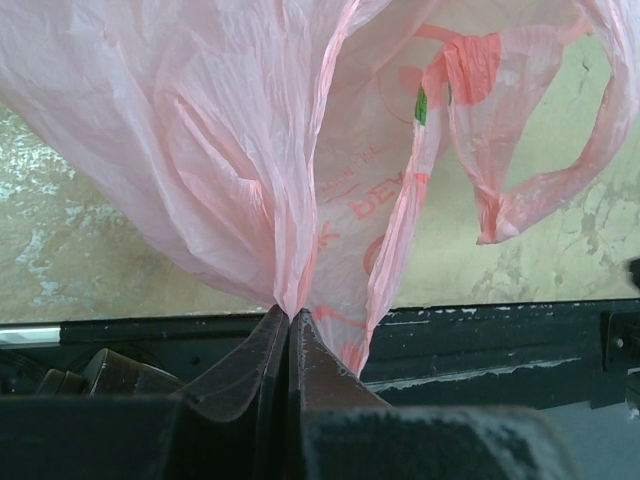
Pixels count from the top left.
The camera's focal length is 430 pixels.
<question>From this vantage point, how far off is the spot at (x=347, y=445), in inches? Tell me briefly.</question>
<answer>Roughly 1.2 inches.</answer>
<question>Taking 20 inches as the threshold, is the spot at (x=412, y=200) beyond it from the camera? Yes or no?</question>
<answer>no</answer>
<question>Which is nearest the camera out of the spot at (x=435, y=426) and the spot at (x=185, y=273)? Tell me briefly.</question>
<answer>It's the spot at (x=435, y=426).</answer>
